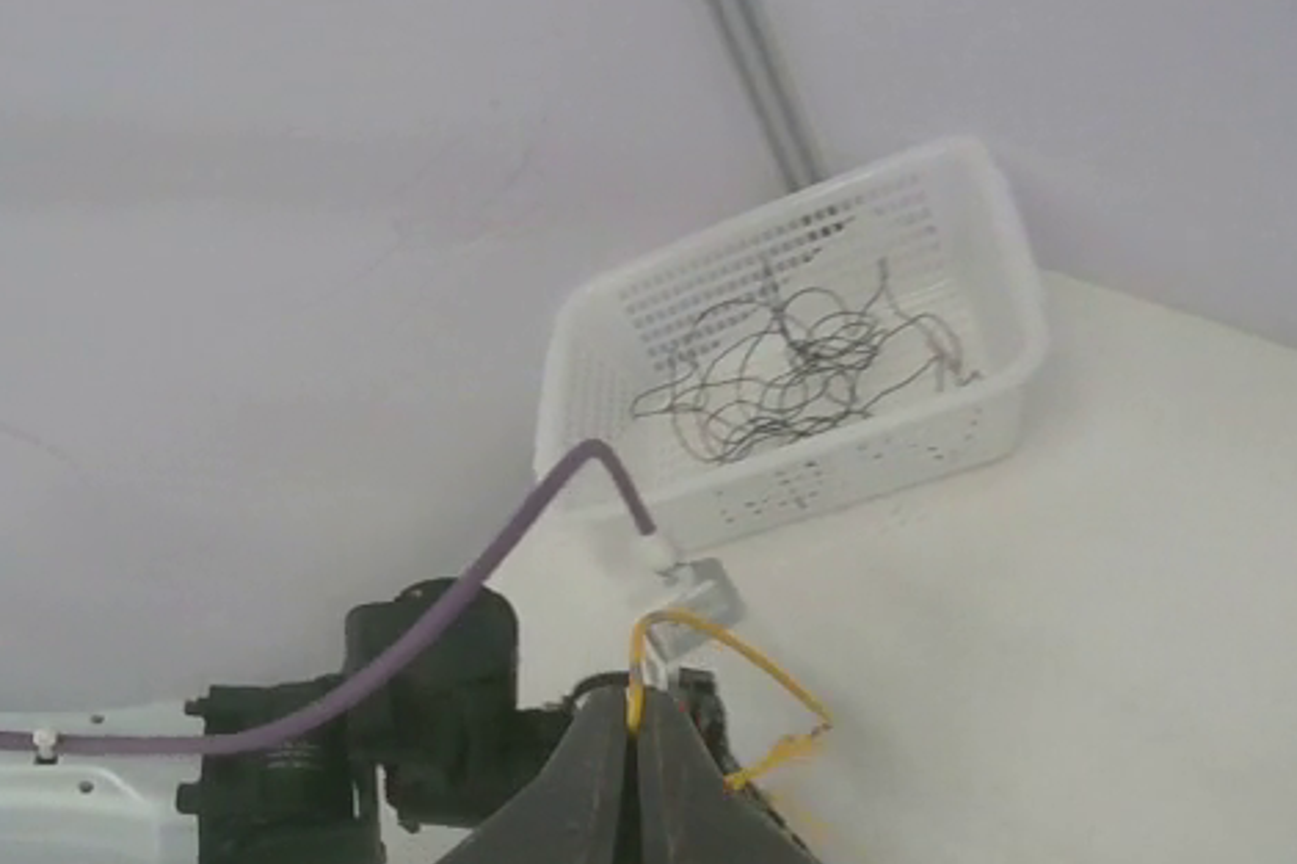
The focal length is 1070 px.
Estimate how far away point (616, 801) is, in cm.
9.9
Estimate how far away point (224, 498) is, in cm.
83.3
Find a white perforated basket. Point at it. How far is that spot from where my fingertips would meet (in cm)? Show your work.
Where the fingertips would meet: pixel (629, 714), depth ≈ 14.9 cm
White perforated basket: pixel (931, 213), depth ≈ 82.5 cm
Ahead = object depth − fingertip depth = 82.5 − 14.9 = 67.6 cm
Right of the fingertips ≈ 22.7 cm
Down from the fingertips ≈ -30.6 cm
Distance = √(ahead² + right² + down²) = √(67.6² + 22.7² + (-30.6)²) = 77.6 cm
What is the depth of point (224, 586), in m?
0.871
